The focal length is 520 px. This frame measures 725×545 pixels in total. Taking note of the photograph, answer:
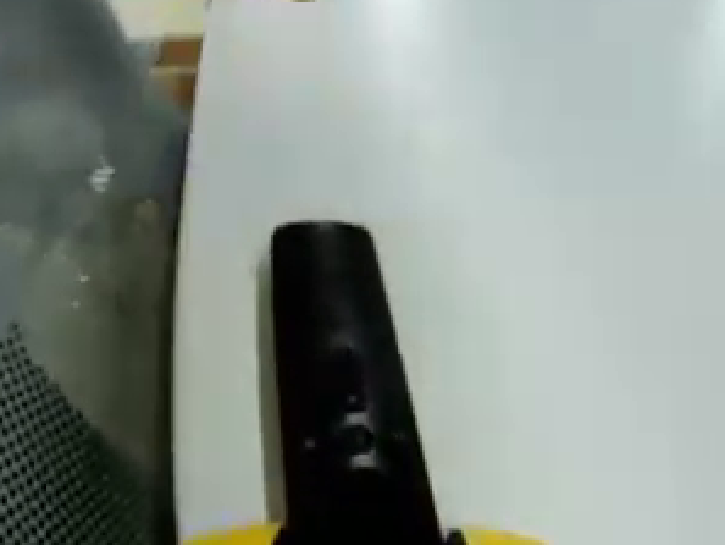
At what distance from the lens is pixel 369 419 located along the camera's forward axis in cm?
12.4

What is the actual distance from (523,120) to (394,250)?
0.121 metres

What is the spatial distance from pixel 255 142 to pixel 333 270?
0.370 ft

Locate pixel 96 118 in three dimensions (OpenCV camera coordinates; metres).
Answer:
(-0.121, -0.070, 0.207)

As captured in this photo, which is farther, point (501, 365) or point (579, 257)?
point (579, 257)

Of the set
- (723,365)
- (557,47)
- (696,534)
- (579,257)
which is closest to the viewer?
(696,534)

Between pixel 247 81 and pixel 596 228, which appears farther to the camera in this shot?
pixel 247 81

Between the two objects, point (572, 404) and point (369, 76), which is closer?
point (572, 404)

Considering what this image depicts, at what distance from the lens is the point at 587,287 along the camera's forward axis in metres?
0.181

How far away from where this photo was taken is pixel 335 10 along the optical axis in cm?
38.0

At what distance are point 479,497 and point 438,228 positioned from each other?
0.351ft

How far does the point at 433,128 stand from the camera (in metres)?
0.253

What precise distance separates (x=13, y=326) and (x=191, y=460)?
7.6cm

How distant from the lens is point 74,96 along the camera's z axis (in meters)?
0.194

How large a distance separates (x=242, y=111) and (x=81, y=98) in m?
0.095

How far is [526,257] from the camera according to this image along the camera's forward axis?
19.2 cm

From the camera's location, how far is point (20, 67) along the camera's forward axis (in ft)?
0.541

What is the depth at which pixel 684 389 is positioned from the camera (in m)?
0.149

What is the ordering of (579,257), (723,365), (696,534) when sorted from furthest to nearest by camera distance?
(579,257) > (723,365) > (696,534)

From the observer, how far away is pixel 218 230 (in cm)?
20.6

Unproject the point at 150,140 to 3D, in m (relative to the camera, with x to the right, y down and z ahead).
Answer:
(-0.106, -0.066, 0.238)

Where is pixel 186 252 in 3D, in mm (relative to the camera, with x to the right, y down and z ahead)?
(-70, -8, 197)

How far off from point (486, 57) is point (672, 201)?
0.527 ft
